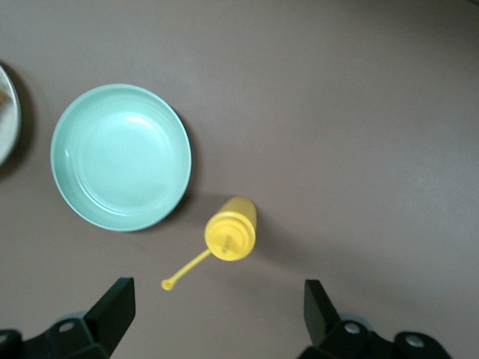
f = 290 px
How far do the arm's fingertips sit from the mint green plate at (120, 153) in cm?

31.3 cm

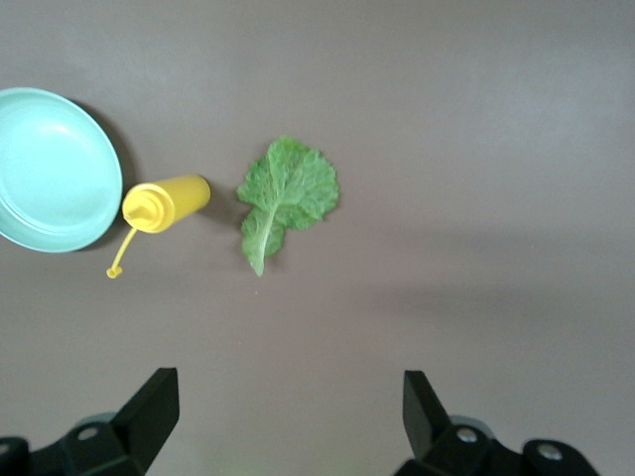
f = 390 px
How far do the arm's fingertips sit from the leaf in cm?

33.9 cm

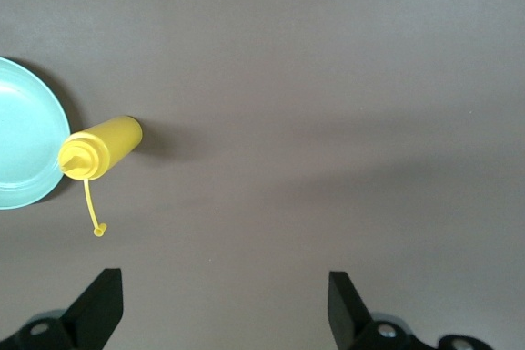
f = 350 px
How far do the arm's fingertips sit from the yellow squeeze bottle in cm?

21.6 cm

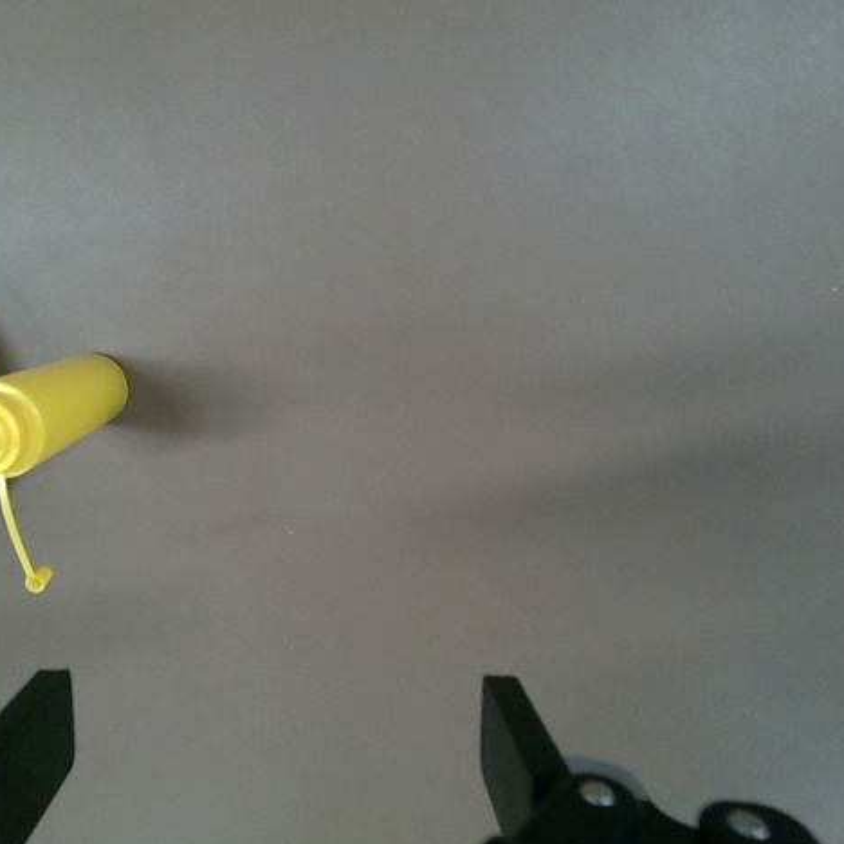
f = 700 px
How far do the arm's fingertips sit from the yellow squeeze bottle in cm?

21.1 cm

